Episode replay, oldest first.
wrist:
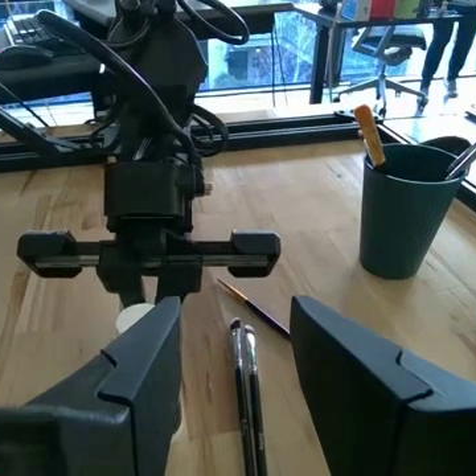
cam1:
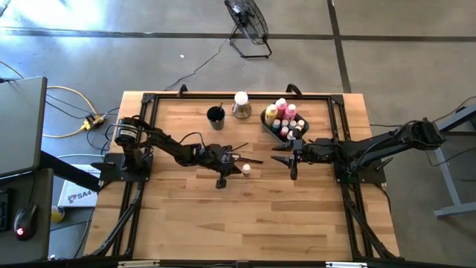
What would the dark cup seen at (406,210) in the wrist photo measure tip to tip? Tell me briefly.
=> Roughly 120 millimeters at its longest.
